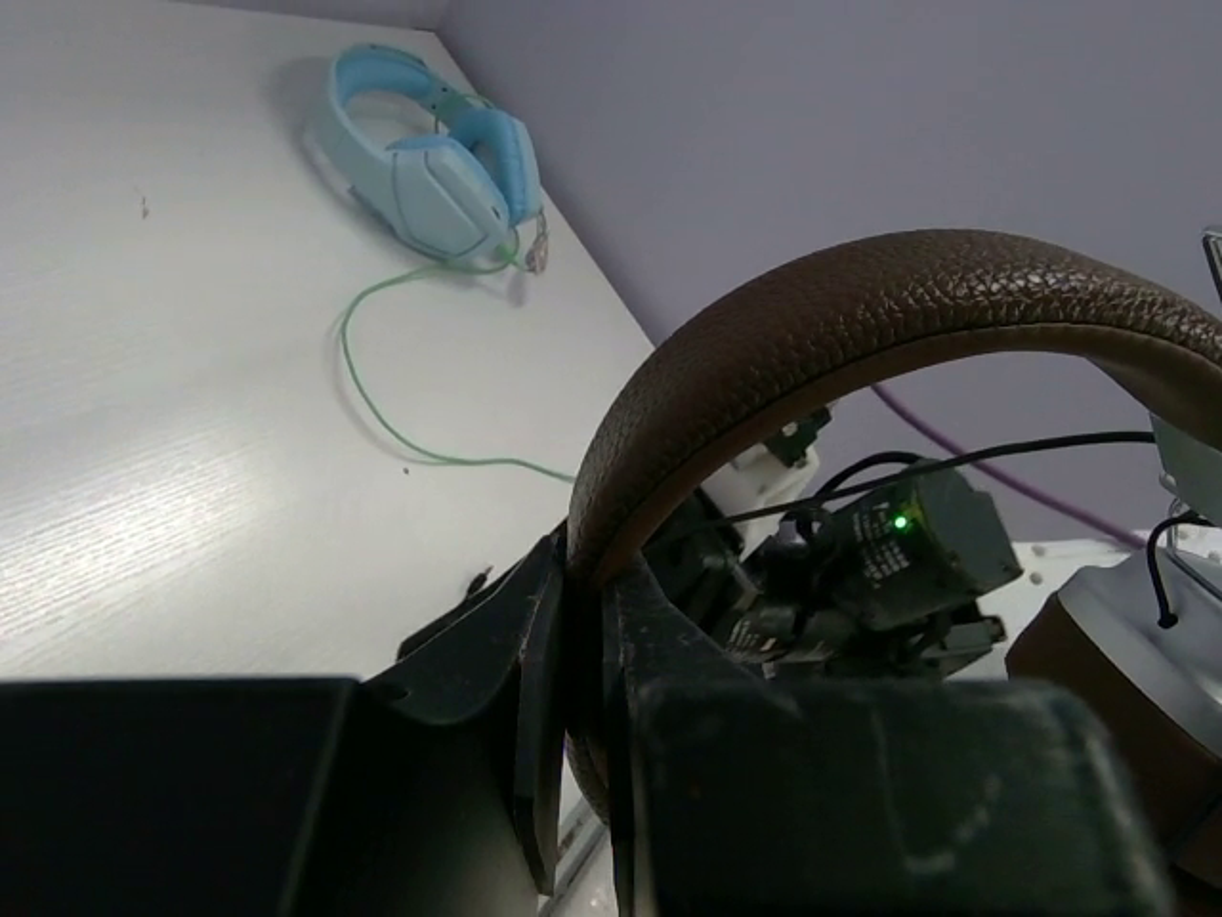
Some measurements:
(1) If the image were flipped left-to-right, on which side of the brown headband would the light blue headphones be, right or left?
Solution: right
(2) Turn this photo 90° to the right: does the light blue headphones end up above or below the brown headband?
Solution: above
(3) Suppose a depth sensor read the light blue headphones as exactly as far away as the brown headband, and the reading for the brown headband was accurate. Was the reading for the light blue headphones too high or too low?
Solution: too low
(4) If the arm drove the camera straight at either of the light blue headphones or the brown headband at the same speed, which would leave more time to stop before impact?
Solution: the light blue headphones
